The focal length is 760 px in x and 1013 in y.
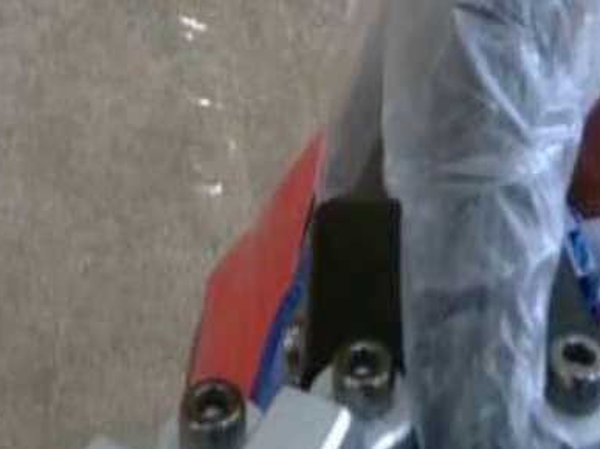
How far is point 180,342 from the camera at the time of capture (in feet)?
1.664

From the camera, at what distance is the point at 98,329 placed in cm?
49.5

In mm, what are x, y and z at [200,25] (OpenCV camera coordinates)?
(-79, -121, 611)

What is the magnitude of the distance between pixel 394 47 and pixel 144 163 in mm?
440

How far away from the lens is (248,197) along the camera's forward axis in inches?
22.12

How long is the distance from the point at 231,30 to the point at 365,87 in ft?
1.638

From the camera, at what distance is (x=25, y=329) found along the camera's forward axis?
0.482m

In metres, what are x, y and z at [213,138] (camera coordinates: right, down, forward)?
(-0.064, -0.049, 0.573)

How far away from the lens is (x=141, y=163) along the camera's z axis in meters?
0.548

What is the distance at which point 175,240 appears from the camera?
533 mm

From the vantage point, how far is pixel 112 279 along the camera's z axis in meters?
0.510

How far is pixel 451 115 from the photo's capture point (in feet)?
0.386

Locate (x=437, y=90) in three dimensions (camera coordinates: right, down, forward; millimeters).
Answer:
(22, -16, 120)

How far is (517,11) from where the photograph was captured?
120 millimetres

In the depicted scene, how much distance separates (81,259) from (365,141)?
0.408m
